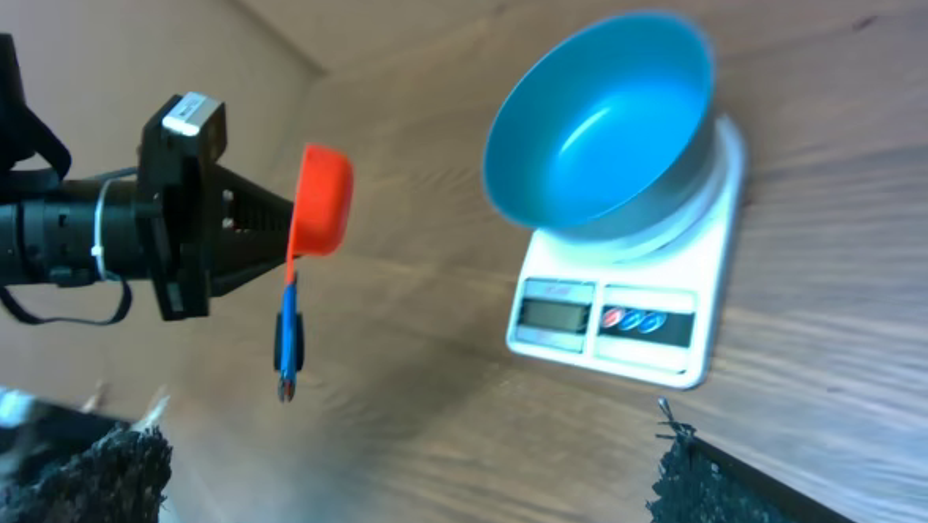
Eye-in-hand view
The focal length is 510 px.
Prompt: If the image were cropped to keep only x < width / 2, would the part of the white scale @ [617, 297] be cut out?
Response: yes

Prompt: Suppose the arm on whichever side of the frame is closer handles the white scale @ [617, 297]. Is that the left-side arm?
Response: no

